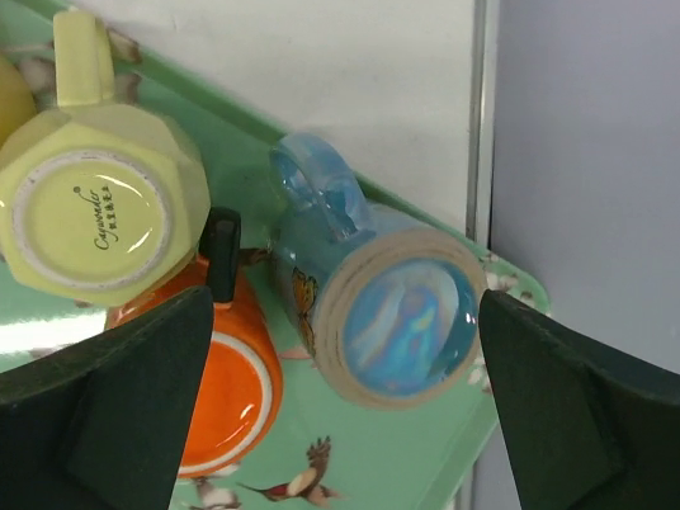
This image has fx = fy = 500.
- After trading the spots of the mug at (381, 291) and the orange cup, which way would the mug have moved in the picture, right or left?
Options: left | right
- left
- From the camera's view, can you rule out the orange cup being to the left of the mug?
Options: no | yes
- no
